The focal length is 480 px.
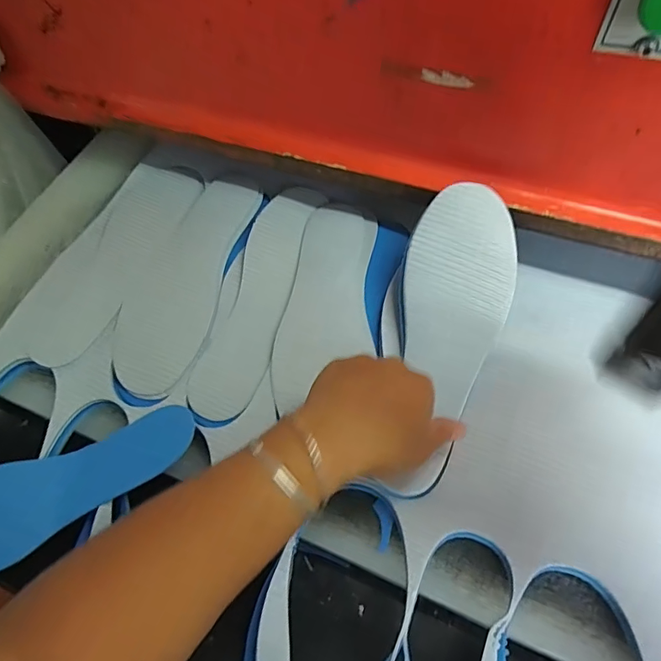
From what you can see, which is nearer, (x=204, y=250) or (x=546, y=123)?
(x=546, y=123)

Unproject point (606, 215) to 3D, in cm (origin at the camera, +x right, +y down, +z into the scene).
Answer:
(22.8, -9.4, 40.0)

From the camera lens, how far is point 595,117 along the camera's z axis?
0.364m

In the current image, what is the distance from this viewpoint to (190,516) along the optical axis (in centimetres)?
27.4

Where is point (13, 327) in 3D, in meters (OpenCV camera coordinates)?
(-0.314, -0.002, 0.468)

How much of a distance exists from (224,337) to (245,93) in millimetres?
229

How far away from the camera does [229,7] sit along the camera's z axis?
0.404 meters

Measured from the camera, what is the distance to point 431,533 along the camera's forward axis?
0.362 m

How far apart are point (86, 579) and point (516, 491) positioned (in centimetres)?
31.7

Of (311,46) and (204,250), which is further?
(204,250)

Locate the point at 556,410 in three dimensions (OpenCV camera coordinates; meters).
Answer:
(0.192, 0.068, 0.406)

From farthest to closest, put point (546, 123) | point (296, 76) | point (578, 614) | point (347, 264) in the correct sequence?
point (347, 264), point (296, 76), point (546, 123), point (578, 614)

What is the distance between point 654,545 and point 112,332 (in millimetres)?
500

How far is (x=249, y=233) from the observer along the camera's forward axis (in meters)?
0.516

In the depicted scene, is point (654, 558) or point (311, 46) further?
point (311, 46)

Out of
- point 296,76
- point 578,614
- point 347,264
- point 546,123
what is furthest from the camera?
point 347,264

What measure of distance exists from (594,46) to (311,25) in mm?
207

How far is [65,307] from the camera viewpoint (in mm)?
479

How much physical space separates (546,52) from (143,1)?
34.8 cm

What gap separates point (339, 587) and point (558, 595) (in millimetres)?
167

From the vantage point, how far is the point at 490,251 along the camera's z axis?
421mm

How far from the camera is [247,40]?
1.372 ft

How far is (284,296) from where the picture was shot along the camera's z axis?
47.3cm
